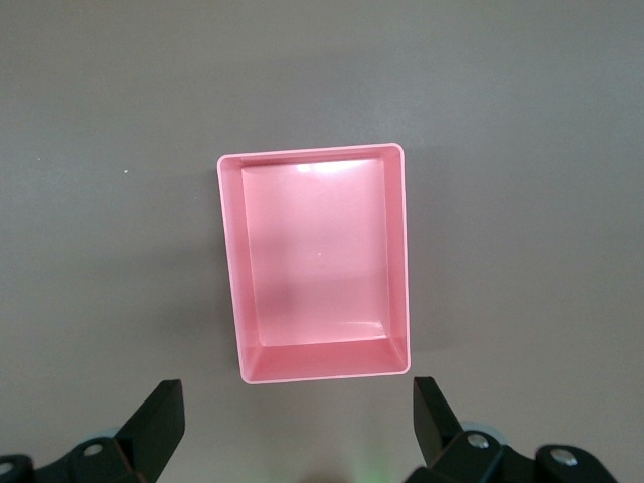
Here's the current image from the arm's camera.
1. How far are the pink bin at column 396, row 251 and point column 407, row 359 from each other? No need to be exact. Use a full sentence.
Point column 407, row 359 lies at a distance from the pink bin at column 396, row 251 of about 6in.
